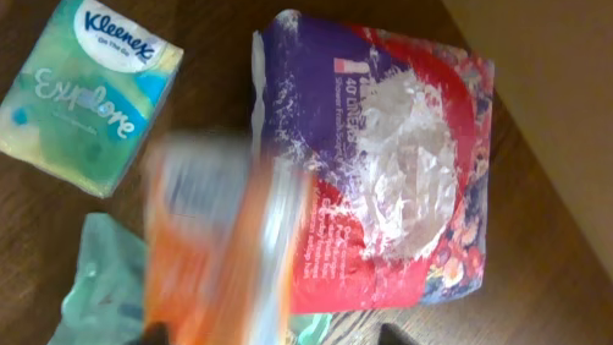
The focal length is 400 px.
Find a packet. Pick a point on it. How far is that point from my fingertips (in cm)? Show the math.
Where the fingertips would meet: at (269, 343), depth ≈ 9.5 cm
Packet: at (84, 99), depth ≈ 16.4 cm
Forward = object depth - fingertip depth = 16.4 - 9.5 = 6.9 cm
Right of the fingertips ≈ -7.7 cm
Down from the fingertips ≈ -7.6 cm
Straight-line distance = sqrt(forward^2 + right^2 + down^2) = sqrt(6.9^2 + (-7.7)^2 + (-7.6)^2) = 12.8 cm
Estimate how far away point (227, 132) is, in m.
0.216
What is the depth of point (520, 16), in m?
0.252
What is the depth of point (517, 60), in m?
0.272
